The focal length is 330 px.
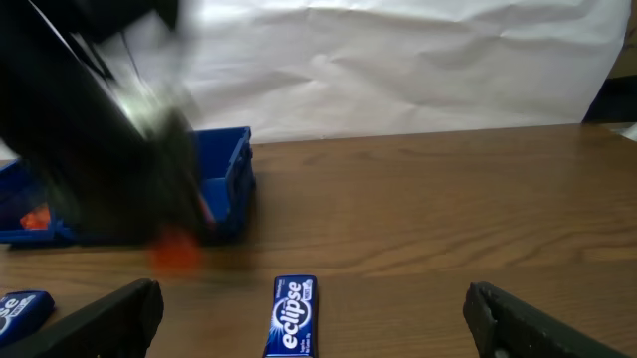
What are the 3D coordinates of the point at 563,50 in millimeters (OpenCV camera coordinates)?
(401, -214, 524)

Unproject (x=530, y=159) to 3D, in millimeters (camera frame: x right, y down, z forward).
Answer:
(324, -34, 490)

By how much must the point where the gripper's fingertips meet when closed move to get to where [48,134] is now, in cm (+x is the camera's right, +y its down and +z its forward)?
(-13.8, -5.5, 6.6)

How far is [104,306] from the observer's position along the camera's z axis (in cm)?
7.3

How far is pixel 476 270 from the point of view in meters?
0.313

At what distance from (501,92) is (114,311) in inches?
24.89

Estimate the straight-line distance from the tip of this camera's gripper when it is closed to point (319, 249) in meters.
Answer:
0.255

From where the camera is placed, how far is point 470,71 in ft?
1.762

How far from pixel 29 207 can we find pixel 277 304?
35.8cm

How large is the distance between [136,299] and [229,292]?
24.0cm

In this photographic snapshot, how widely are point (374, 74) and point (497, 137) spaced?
0.240 metres

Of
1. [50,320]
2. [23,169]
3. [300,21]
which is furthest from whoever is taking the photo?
[300,21]

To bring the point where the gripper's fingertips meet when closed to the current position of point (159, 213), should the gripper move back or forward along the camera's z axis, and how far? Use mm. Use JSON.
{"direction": "forward", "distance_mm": 116}

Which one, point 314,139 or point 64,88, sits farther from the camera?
point 314,139

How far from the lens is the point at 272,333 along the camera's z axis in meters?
0.244

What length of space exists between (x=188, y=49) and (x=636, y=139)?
77.4cm

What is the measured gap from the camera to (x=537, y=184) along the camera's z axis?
432 mm

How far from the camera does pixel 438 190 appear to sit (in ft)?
1.422

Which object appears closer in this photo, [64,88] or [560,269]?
[64,88]

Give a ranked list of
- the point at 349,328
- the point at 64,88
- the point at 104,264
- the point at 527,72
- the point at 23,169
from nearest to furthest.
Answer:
the point at 64,88, the point at 349,328, the point at 104,264, the point at 23,169, the point at 527,72

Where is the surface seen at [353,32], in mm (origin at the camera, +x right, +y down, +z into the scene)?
(57, -232, 503)

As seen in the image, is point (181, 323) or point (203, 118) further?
point (203, 118)

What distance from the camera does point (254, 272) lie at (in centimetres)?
32.8

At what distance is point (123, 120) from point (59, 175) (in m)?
0.046

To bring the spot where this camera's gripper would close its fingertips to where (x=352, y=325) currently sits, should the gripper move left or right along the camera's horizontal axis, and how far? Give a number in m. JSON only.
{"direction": "right", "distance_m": 0.030}

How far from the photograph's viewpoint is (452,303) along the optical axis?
282mm

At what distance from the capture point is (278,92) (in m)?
0.551
